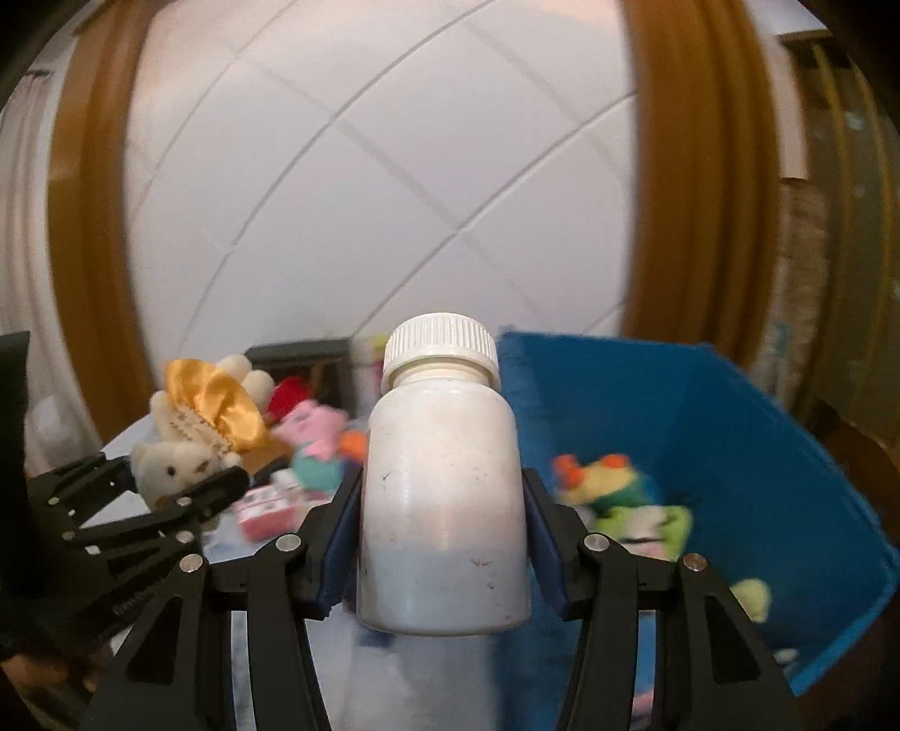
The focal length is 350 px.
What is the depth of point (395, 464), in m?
0.094
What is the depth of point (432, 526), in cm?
8.2
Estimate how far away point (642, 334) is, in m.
0.751
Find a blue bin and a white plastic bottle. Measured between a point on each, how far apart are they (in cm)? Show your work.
Blue bin: at (731, 427), depth ≈ 40.6 cm
White plastic bottle: at (441, 506), depth ≈ 8.5 cm
Offset across the image ≈ 46.2 cm
Depth offset = 40.6 - 8.5 = 32.1 cm
Total distance = √(offset across the image² + depth offset²) = √(46.2² + 32.1²) = 56.3 cm
